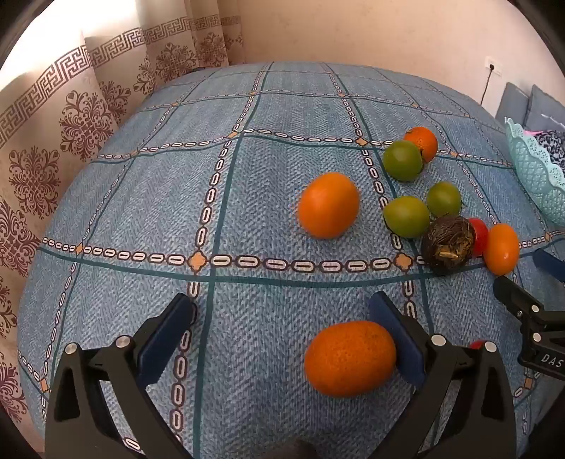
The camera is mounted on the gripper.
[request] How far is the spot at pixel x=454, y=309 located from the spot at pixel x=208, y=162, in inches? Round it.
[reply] About 9 in, straight-line.
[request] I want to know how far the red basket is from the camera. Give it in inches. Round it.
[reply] The camera can't see the red basket from here.
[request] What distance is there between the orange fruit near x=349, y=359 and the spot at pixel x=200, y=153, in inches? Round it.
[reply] Close to 8 in.
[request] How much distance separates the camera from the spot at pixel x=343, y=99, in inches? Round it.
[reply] 10 in from the camera.
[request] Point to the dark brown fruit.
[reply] x=448, y=244
